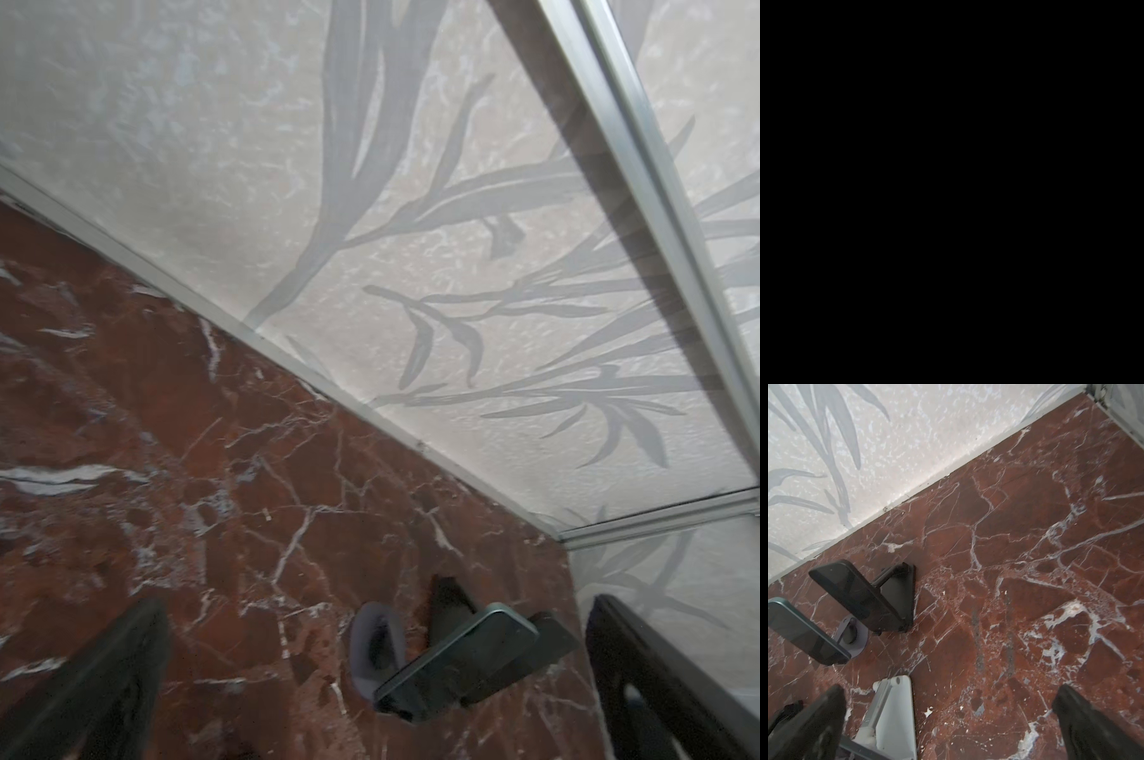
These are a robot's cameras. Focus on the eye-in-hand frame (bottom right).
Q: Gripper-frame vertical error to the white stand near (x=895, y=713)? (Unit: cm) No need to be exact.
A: Down: 23cm.
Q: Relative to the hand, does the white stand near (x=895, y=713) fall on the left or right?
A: Left.
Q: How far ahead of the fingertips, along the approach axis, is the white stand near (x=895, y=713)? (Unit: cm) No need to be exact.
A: 13cm.
